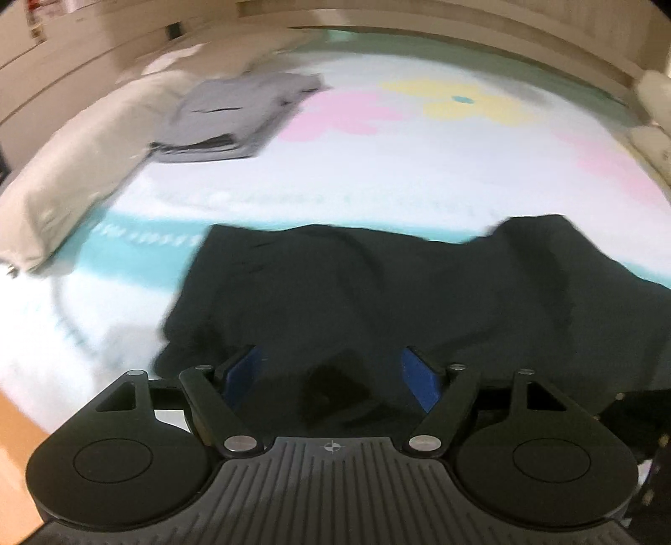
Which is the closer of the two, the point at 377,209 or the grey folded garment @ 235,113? the point at 377,209
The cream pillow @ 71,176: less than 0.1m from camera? no
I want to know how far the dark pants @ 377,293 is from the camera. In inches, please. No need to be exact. 10in
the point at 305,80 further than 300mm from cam yes
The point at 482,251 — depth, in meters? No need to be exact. 0.28m
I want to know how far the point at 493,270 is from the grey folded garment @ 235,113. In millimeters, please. 418mm
